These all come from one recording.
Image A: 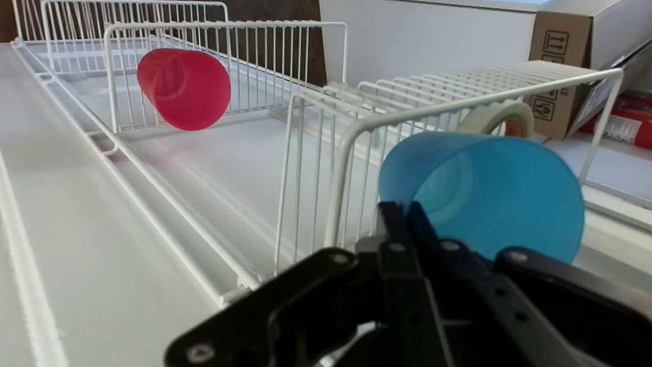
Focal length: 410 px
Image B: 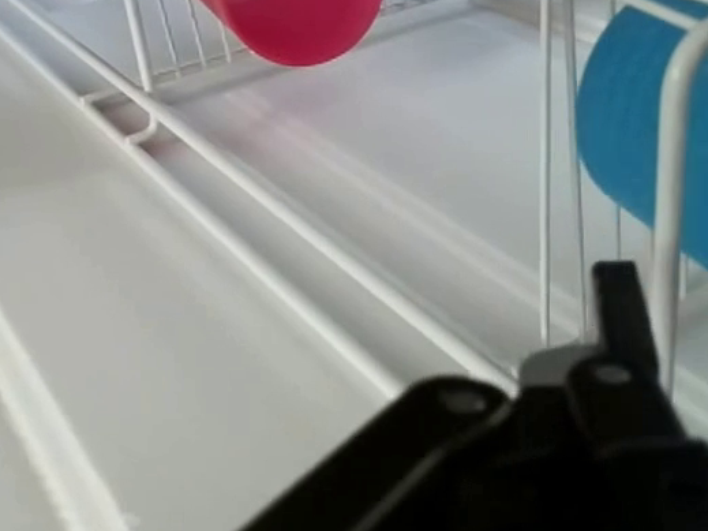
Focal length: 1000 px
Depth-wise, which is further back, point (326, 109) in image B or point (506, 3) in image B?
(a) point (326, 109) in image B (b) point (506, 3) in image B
(b) point (506, 3) in image B
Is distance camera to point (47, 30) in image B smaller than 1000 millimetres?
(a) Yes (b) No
(a) Yes
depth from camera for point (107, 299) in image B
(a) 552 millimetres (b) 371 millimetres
(b) 371 millimetres
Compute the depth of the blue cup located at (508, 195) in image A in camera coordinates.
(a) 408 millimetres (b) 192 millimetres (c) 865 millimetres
(b) 192 millimetres
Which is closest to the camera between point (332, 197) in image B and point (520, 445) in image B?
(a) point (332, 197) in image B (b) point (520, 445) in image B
(b) point (520, 445) in image B
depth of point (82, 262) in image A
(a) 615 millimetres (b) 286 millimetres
(b) 286 millimetres
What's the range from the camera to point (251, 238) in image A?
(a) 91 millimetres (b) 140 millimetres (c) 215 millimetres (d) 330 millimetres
(d) 330 millimetres
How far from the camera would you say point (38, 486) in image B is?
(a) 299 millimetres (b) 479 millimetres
(a) 299 millimetres
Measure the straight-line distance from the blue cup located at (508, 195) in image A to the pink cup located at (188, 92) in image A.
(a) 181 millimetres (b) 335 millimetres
(b) 335 millimetres
